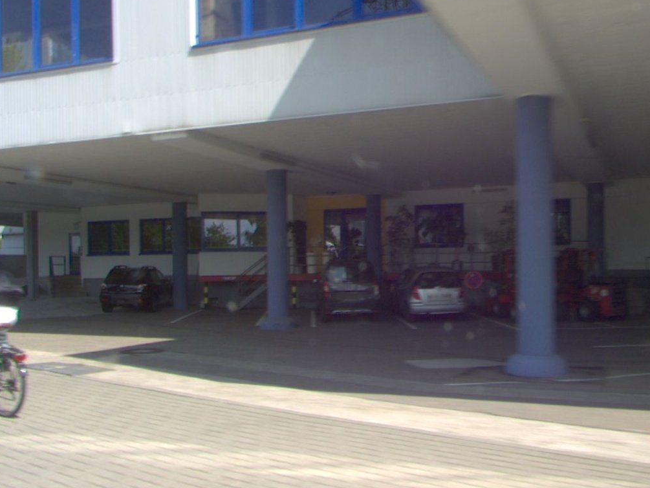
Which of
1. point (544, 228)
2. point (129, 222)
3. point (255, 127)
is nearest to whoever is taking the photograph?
point (544, 228)

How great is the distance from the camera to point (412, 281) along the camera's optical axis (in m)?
18.2

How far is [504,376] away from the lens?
963cm

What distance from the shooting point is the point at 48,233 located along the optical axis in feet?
112

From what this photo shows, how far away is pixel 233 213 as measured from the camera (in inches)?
1031

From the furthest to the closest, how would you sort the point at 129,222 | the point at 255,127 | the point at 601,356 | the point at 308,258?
the point at 129,222 → the point at 308,258 → the point at 255,127 → the point at 601,356

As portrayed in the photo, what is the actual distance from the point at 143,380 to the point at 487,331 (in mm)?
9356

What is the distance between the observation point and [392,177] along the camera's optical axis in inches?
816

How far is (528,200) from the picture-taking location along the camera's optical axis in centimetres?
953

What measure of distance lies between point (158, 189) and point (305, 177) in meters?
7.53

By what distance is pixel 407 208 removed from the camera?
24.7m

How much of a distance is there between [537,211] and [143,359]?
24.1 feet

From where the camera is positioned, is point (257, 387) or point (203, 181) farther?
point (203, 181)

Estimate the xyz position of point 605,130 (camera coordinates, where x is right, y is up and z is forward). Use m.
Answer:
(6.03, 2.37, 13.03)

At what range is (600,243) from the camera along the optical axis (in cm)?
1949

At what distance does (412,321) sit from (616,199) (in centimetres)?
903

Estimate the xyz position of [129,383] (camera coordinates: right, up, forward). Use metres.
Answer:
(-2.54, -1.78, 8.87)

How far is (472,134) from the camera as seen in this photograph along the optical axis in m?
13.9

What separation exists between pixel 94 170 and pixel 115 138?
5.53 meters

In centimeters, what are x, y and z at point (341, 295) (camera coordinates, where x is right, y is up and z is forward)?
(50, -142, 1835)

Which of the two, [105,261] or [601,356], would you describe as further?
[105,261]

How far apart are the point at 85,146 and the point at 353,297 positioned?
7697 millimetres

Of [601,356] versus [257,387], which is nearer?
[257,387]
